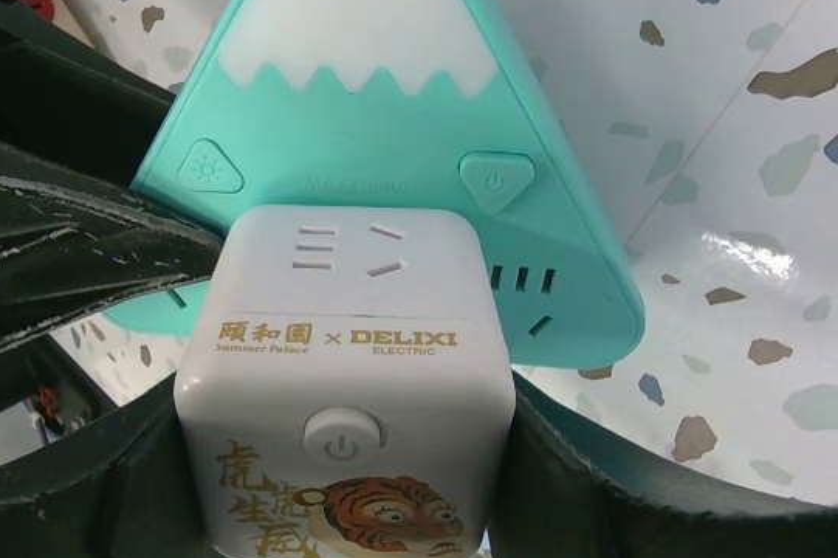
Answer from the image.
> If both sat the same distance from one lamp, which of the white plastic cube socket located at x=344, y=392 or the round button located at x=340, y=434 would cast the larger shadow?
the white plastic cube socket
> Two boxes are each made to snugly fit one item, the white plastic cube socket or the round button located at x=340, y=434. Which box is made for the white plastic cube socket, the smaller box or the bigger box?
the bigger box
